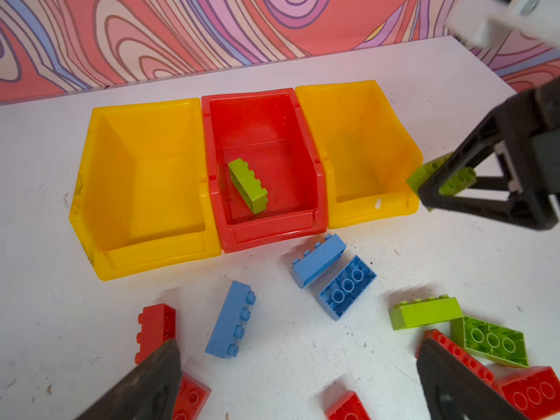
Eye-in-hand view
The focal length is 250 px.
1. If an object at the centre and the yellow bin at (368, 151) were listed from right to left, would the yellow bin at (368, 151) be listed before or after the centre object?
before
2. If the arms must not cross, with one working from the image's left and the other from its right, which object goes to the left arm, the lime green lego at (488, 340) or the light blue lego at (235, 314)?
the light blue lego
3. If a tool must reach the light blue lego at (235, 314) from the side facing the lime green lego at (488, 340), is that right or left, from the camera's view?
right
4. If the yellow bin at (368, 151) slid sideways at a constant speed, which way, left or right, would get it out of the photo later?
left
